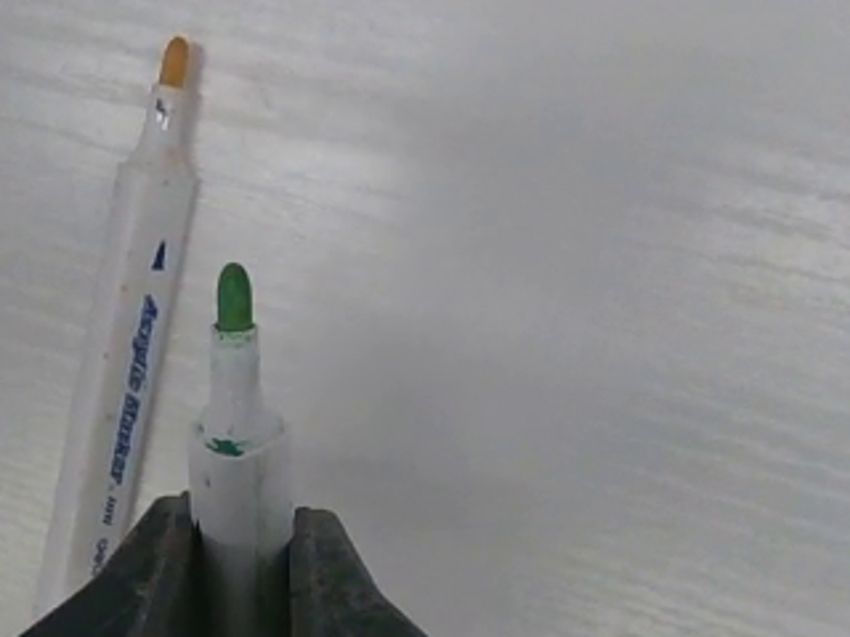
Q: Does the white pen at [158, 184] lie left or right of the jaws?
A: Pretty sure it's left.
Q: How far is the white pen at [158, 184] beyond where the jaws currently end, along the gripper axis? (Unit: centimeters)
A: I'd say 5.4 centimeters.
